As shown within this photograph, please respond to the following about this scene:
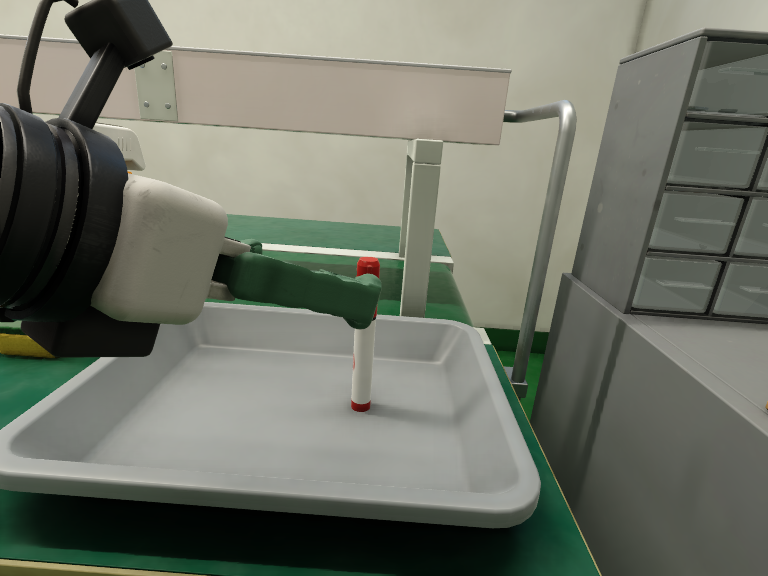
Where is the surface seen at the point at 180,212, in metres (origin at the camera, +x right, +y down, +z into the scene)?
(-0.067, -0.025, 0.137)

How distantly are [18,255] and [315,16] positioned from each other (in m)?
1.93

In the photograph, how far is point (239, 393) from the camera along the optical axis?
374 mm

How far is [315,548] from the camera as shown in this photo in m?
0.24

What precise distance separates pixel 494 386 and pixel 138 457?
0.27 m

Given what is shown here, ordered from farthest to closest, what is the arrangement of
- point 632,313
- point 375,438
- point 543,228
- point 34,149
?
point 632,313 > point 543,228 > point 375,438 > point 34,149

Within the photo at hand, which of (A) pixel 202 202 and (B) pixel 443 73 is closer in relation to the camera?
(A) pixel 202 202

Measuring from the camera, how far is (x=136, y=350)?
0.17 m

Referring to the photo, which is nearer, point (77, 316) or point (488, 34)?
point (77, 316)

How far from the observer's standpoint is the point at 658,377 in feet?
1.35

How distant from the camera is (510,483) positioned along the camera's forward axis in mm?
252

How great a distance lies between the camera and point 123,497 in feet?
0.75

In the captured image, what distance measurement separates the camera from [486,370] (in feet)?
1.20

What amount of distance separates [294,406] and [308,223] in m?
0.84

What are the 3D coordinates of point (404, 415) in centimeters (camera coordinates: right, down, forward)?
(1.8, 11.0, 35.9)

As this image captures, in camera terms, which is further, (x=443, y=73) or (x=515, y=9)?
(x=515, y=9)

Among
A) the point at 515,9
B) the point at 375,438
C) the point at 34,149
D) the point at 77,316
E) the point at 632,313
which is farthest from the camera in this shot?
the point at 515,9

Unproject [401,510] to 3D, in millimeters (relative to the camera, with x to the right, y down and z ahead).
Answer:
(10, 121, 226)

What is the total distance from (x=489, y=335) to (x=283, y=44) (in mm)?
1624

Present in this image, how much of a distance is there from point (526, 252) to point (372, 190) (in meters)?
0.79

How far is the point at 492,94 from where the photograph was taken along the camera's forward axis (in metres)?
0.53

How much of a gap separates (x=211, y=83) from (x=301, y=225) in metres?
0.59

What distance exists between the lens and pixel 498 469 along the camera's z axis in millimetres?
271
